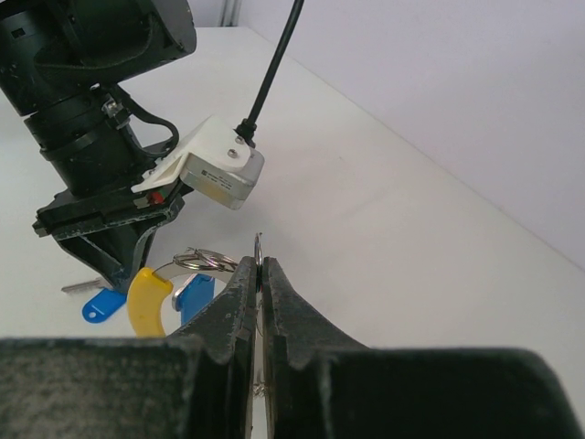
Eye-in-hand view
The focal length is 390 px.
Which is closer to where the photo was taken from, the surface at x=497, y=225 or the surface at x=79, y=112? the surface at x=79, y=112
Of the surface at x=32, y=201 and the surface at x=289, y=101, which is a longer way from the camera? the surface at x=289, y=101
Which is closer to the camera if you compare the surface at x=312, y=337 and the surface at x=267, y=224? the surface at x=312, y=337
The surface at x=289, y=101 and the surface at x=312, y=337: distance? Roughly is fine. 25 inches
